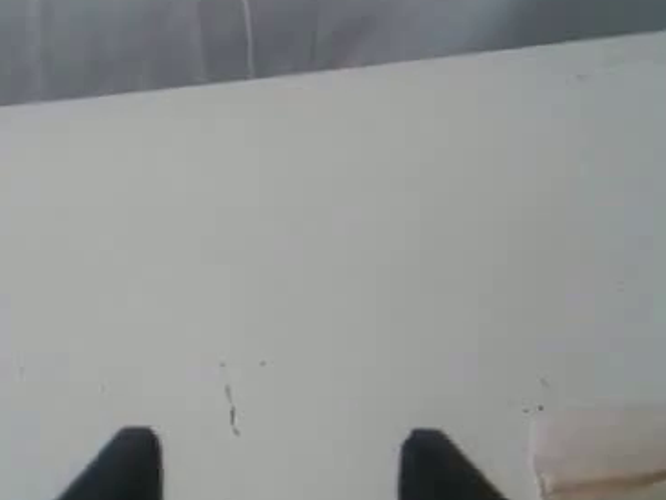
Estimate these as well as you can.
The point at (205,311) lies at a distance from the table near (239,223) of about 7.5 cm.
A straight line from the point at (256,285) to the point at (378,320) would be 7.1 cm long.
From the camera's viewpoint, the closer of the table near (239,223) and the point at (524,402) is the point at (524,402).
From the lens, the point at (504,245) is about 52.6 cm away.
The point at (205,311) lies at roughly 48.1 cm from the camera.
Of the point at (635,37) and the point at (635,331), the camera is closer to the point at (635,331).
